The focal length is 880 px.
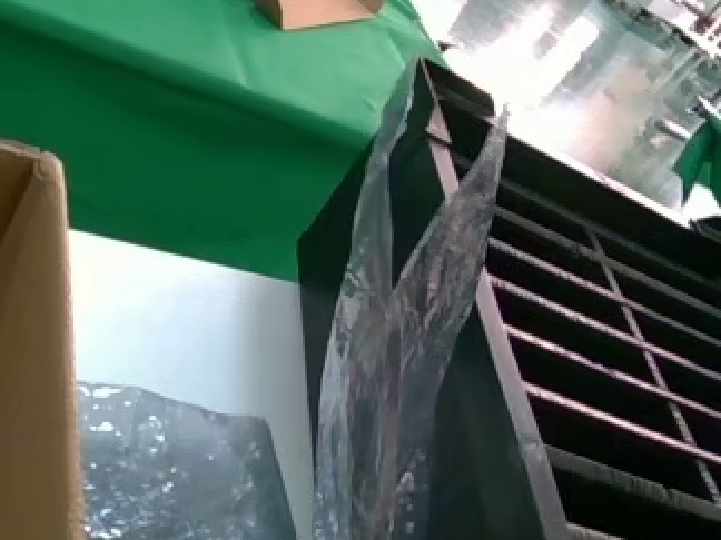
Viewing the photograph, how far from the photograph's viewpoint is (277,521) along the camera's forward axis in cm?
39.4

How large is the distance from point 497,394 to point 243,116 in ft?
1.770

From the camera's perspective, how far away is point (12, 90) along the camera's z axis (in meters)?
0.738

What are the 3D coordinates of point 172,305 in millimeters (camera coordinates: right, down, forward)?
(-113, 21, 522)

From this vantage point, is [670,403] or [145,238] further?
[145,238]

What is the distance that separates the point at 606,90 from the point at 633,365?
4782 millimetres

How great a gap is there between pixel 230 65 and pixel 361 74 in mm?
213

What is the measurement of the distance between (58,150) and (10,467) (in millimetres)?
595

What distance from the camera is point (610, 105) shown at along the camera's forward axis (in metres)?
4.821

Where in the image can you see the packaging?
[397, 341]

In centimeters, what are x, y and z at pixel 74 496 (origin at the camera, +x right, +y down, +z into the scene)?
(-6.7, 5.3, 20.1)

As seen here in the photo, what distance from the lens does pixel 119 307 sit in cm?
49.4

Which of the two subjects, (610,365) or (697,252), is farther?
(697,252)

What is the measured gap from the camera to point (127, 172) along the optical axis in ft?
2.714

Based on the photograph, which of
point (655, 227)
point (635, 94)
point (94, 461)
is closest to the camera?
point (94, 461)

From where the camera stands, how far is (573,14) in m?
5.912

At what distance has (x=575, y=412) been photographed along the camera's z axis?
0.431 metres

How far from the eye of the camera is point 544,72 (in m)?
4.565
